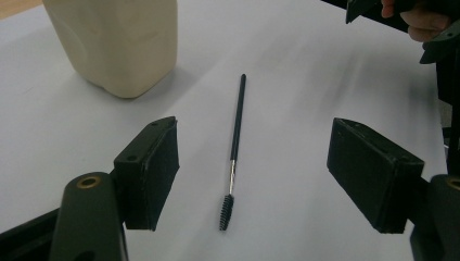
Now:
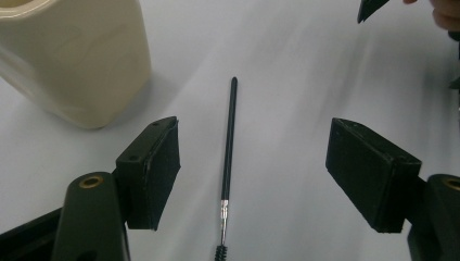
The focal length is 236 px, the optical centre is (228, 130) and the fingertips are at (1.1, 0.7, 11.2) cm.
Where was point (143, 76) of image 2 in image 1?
[170, 65]
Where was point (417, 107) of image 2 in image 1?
[404, 110]
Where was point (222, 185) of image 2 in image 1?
[232, 148]
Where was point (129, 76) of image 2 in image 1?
[160, 60]
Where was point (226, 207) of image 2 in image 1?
[233, 166]
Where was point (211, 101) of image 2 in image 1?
[223, 91]
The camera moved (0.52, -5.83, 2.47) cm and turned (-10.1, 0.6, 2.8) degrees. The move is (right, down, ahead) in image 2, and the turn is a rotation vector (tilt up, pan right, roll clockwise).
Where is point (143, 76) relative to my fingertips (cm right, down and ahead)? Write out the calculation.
Same point in image 1: (170, 65)
Lens distortion: small
Without the rotation = (170, 65) rotated by (10.1, -0.6, -2.8) degrees = (159, 20)
Shift in y = 20 - 76 = -56 px
Pixels from centre = 20 - 130 = -110 px
Depth = (focal length * move down - pixels from centre * move ahead) / shift = (236 * (-5.83) - (-110) * 2.47) / (-56) = (-1375.88 - (-271.7)) / (-56) = -1104.18 / (-56) = 19.7 cm
Right of the camera = (x - centre x) * depth / focal length = (143 - 228) * 19.7 / 236 = -7.1 cm
Down from the camera = (y - centre y) * depth / focal length = (76 - 130) * 19.7 / 236 = -4.5 cm
From the fingertips = (right, down, depth) - fingertips = (-7.1, -4.5, 19.7) - (1.1, 0.7, 11.2) = (-8.2, -5.2, 8.5) cm
Is that point where the fingertips would close? no
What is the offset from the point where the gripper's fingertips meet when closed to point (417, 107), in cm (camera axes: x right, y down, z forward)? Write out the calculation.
Same point in image 1: (404, 110)
Lens distortion: small
Without the rotation = (404, 110) rotated by (10.1, -0.6, -2.8) degrees = (404, 58)
Shift in y = 58 - 107 = -49 px
Pixels from centre = 58 - 130 = -72 px
Depth = (focal length * move down - pixels from centre * move ahead) / shift = (236 * (-5.83) - (-72) * 2.47) / (-49) = (-1375.88 - (-177.84)) / (-49) = -1198.04 / (-49) = 24.4 cm
Right of the camera: about 19.7 cm
Down from the camera: about -2.4 cm
From the fingertips = (right, down, depth) - fingertips = (19.7, -2.4, 24.4) - (1.1, 0.7, 11.2) = (18.6, -3.1, 13.2) cm
Is that point where the fingertips would close? no
